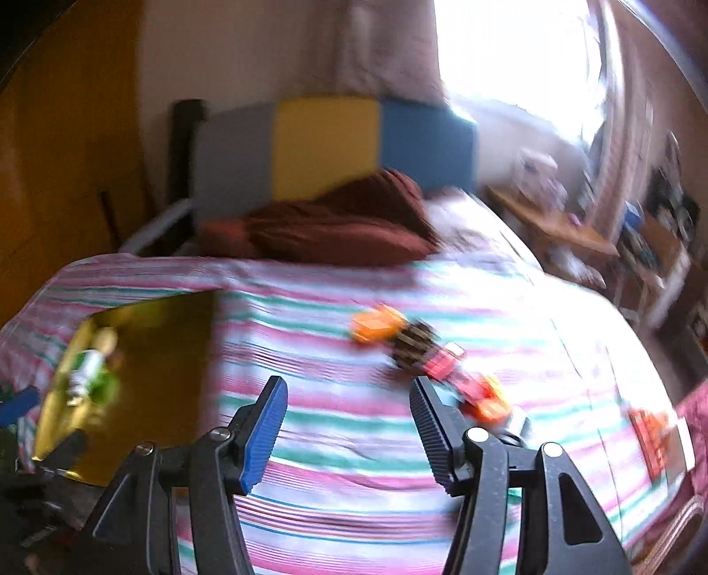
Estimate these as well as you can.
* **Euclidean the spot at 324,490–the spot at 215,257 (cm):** 49
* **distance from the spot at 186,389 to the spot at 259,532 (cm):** 19
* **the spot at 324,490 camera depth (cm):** 21
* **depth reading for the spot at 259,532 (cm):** 17
